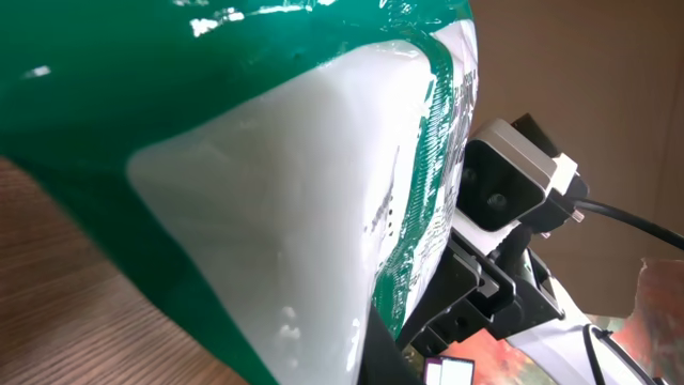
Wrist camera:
Input: How far are the plain tan wall at (600, 74) and the spot at (46, 309) from each other?
A. 101cm
B. 203cm
Output: A
Input: From where this photo was taken, how far away is the plain tan wall at (600, 74)?
A. 78cm
B. 161cm
Output: A
Input: What's the straight distance from the spot at (41, 329) over to the spot at (78, 253)?
A. 3cm
B. 2cm
C. 4cm
D. 1cm
Output: C
Input: closer to camera: the spot at (109, 313) or the spot at (46, 309)?
A. the spot at (109, 313)
B. the spot at (46, 309)
Output: B
